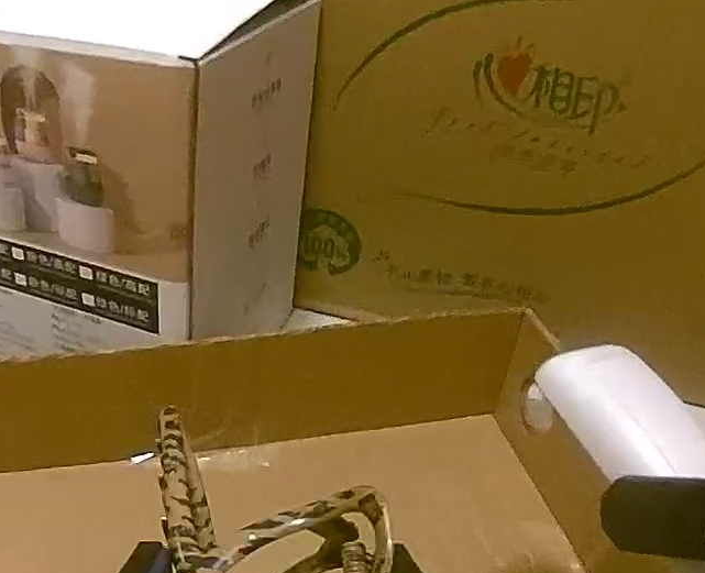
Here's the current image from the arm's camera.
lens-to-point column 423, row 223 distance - 42 cm
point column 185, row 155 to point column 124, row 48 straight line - 4 cm
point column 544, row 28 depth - 35 cm
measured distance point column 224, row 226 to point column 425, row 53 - 13 cm
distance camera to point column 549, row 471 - 36 cm
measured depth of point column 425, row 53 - 38 cm
